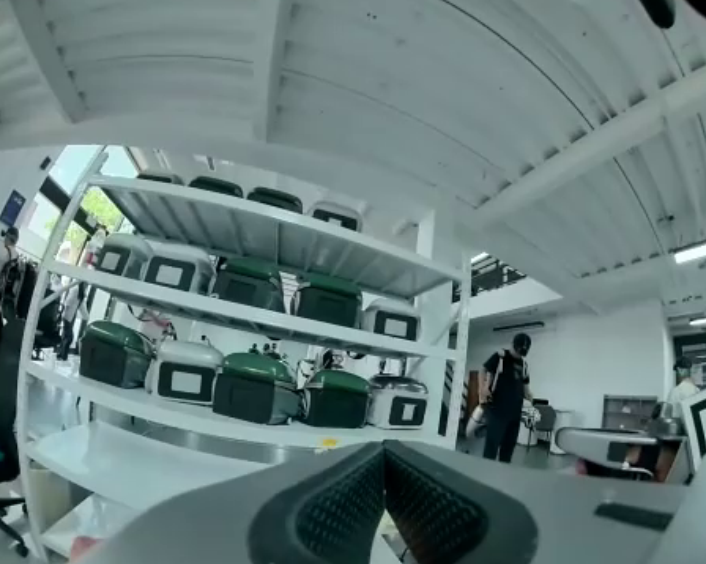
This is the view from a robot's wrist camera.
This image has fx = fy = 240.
The spot at pixel (490, 181) is at a depth of 1.75 metres.
From where the picture was taken, the spot at pixel (419, 183) is about 1.95 metres away.
Comparing the spot at pixel (186, 161) and the spot at pixel (210, 348), the smaller distance from the camera belongs to the spot at pixel (210, 348).
In this image, the depth of the spot at pixel (240, 137) is roughly 1.62 metres.
Ranking the spot at pixel (415, 344) and the spot at pixel (274, 123) by depth, the farther comes out as the spot at pixel (274, 123).
